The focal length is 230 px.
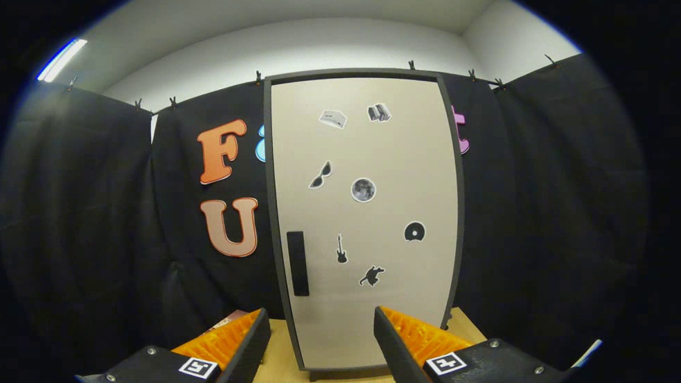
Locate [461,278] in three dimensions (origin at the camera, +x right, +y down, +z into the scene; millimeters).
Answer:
(683, 518, 1032)

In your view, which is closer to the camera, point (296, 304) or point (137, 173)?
point (296, 304)

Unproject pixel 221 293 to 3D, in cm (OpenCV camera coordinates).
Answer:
(-67.2, 64.7, 102.7)

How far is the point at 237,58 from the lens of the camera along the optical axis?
118.6cm

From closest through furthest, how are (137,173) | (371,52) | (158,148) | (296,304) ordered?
(296,304) → (137,173) → (158,148) → (371,52)

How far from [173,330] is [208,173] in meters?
1.020

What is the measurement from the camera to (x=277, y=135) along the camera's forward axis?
0.473 metres

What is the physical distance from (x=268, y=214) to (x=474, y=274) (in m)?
1.169

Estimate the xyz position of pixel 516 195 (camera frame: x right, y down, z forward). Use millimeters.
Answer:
(968, -16, 965)

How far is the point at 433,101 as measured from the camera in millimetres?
470

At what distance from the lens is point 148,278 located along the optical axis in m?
0.740

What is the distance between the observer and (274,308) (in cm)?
101.2

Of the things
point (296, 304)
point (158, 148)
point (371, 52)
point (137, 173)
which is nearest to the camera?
point (296, 304)

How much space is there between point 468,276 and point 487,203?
18.54 inches

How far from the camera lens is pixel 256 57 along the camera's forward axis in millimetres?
1190

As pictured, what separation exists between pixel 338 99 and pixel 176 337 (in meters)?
1.439

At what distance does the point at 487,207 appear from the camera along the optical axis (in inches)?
41.09

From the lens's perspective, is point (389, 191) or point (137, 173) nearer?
point (389, 191)

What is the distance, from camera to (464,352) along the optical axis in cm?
6.3

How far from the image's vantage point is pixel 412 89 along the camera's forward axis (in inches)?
18.53

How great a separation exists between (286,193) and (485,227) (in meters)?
1.087

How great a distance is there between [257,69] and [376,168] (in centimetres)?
126.1

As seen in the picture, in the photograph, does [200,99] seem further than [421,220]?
Yes
